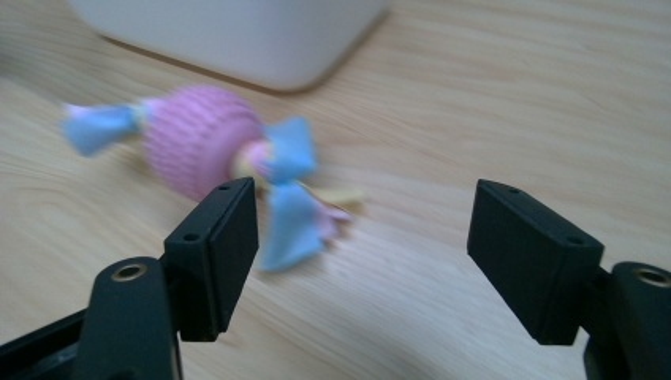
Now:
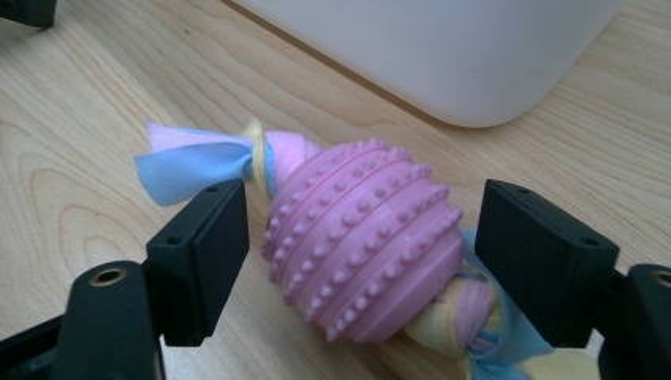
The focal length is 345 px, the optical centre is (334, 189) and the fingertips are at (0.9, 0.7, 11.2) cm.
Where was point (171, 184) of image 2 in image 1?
[86, 135]
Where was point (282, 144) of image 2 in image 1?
[156, 103]
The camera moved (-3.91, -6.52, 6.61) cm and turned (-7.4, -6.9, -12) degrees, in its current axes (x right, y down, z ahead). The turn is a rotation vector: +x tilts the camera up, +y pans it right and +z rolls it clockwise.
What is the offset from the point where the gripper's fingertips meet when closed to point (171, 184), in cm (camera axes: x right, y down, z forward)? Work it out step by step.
In image 1: (86, 135)
Lens distortion: small
Without the rotation = (86, 135) rotated by (7.4, 6.9, 12) degrees = (156, 49)
Parallax in y = 49 − 184 = -135 px
Pixels from centre = 49 − 189 = -140 px
Depth = (focal length × move down − pixels from centre × move ahead) / parallax = (345 × (-6.52) − (-140) × 6.61) / (-135) = (-2249.4 − (-925.4)) / (-135) = -1324 / (-135) = 9.8 cm
Right of the camera = (x − centre x) × depth / focal length = (171 − 334) × 9.8 / 345 = -4.6 cm
Down from the camera = (y − centre y) × depth / focal length = (184 − 189) × 9.8 / 345 = -0.1 cm
From the fingertips = (right, down, depth) − fingertips = (-4.6, -0.1, 9.8) − (0.9, 0.7, 11.2) = (-5.5, -0.8, -1.4) cm
Between the fingers? no
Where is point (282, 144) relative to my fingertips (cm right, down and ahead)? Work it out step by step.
In image 1: (156, 103)
Lens distortion: small
Without the rotation = (156, 103) rotated by (7.4, 6.9, 12) degrees = (224, 28)
Parallax in y = 28 − 144 = -116 px
Pixels from centre = 28 − 189 = -161 px
Depth = (focal length × move down − pixels from centre × move ahead) / parallax = (345 × (-6.52) − (-161) × 6.61) / (-116) = (-2249.4 − (-1064.21)) / (-116) = -1185.19 / (-116) = 10.2 cm
Right of the camera = (x − centre x) × depth / focal length = (282 − 334) × 10.2 / 345 = -1.5 cm
Down from the camera = (y − centre y) × depth / focal length = (144 − 189) × 10.2 / 345 = -1.3 cm
From the fingertips = (right, down, depth) − fingertips = (-1.5, -1.3, 10.2) − (0.9, 0.7, 11.2) = (-2.4, -2.0, -1.0) cm
Between the fingers? no
